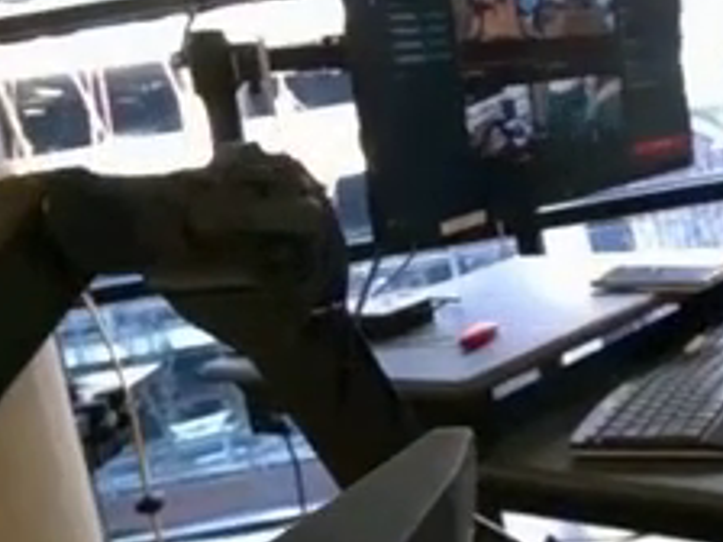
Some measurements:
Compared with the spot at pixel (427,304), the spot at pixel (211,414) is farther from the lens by 199.8 cm.
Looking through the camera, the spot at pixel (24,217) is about 40.1 cm away.
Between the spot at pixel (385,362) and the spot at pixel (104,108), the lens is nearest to the spot at pixel (385,362).
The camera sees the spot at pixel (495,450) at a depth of 97.0 cm.
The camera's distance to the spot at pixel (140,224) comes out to 41.8 cm.
